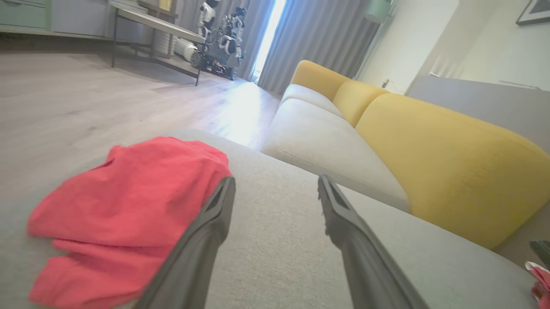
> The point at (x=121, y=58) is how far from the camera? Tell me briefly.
Around 2.03 meters.
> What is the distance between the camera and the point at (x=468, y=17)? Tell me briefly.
Roughly 1.48 meters from the viewpoint.
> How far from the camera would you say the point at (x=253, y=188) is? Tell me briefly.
Somewhere near 0.36 meters.
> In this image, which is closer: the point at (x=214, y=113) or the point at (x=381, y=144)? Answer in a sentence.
The point at (x=381, y=144) is closer to the camera.
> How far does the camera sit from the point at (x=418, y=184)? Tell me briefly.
About 0.79 meters from the camera.
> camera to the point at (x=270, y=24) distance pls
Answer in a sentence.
It's about 3.33 meters away.
